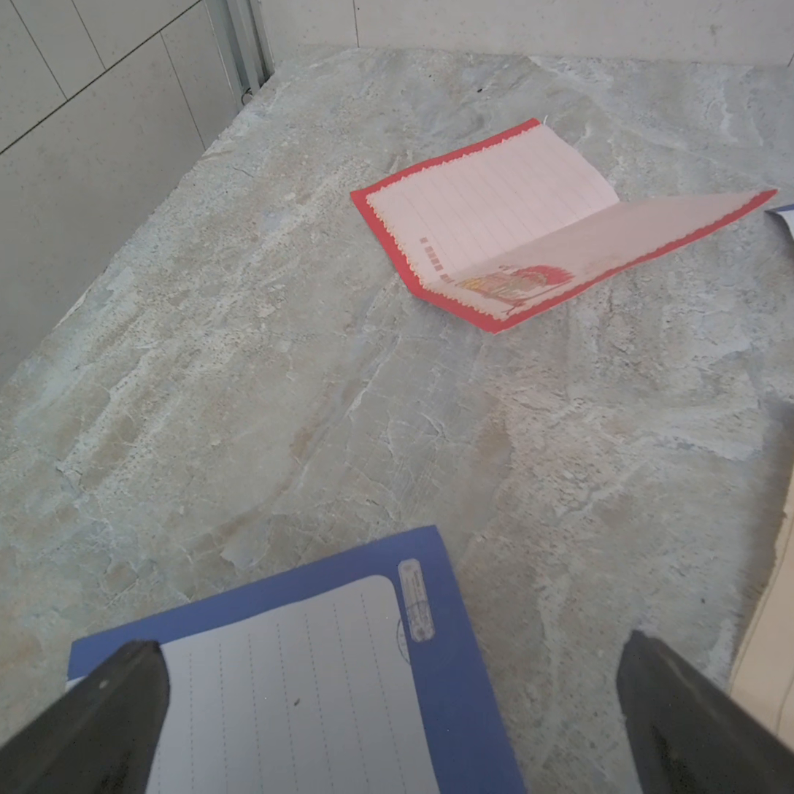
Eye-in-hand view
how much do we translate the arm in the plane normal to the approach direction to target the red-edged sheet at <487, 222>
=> Move 47 millimeters to the right and 42 millimeters up to align with the red-edged sheet at <487, 222>.
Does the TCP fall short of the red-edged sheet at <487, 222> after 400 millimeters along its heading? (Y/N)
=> N
